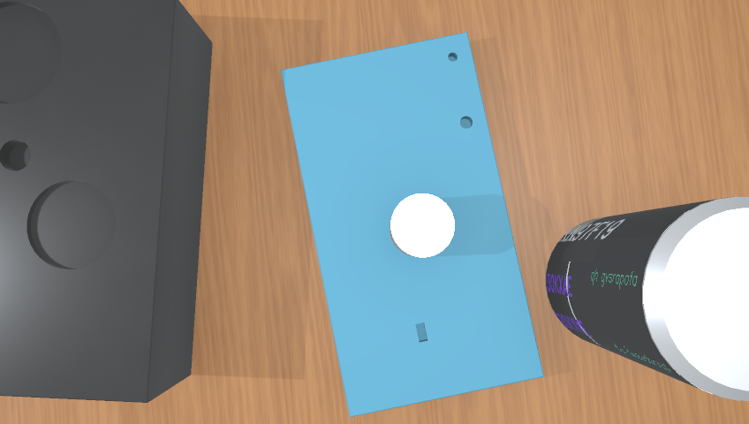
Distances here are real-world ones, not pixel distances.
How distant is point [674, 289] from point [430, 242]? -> approximately 10.4 centimetres
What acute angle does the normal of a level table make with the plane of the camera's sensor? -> approximately 86°
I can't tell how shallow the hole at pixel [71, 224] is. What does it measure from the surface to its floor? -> approximately 0.3 centimetres
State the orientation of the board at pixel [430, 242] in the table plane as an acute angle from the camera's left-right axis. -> approximately 78°
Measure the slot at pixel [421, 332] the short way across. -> approximately 0.4 centimetres
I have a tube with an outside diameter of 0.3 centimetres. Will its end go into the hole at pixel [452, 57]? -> yes
